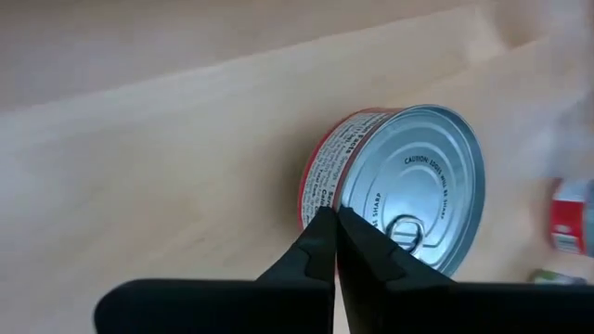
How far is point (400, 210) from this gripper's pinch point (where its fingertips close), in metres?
0.035

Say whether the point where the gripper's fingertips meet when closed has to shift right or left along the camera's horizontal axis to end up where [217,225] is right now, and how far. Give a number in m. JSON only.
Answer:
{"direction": "left", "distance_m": 0.045}

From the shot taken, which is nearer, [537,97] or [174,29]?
[174,29]

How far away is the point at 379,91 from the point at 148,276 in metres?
0.151

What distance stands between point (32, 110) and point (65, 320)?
0.232 ft

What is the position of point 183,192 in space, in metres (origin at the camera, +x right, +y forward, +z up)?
(-0.047, 0.120, -0.009)

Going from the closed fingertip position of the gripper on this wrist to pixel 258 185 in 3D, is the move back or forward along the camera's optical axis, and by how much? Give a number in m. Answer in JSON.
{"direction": "forward", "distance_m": 0.028}

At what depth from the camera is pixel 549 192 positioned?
32.7 cm

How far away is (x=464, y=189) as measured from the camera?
13.9cm

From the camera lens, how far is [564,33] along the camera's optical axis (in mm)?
334

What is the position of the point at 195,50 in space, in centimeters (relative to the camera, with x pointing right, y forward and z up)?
(-4.2, 12.0, 4.8)

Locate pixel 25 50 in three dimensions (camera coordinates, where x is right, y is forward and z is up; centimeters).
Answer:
(-8.6, 9.3, 3.7)

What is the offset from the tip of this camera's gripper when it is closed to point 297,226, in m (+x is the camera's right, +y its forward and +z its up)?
(-0.011, 0.040, -0.009)

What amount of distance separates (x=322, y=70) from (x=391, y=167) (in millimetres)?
66

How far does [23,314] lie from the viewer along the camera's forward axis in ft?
0.314

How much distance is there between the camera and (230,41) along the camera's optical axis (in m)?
0.128

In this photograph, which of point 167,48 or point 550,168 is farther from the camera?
point 550,168

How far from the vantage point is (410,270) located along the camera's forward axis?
6.2cm

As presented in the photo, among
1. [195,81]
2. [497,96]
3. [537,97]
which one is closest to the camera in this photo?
[195,81]

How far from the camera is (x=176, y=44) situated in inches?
4.60

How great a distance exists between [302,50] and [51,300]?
141 millimetres

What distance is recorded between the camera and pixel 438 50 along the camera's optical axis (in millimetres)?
208

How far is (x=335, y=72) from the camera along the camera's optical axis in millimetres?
159

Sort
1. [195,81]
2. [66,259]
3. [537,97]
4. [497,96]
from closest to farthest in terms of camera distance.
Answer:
[66,259] → [195,81] → [497,96] → [537,97]

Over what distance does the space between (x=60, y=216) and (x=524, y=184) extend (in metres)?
0.357

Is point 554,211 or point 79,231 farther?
point 554,211

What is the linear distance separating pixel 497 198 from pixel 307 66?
8.53 inches
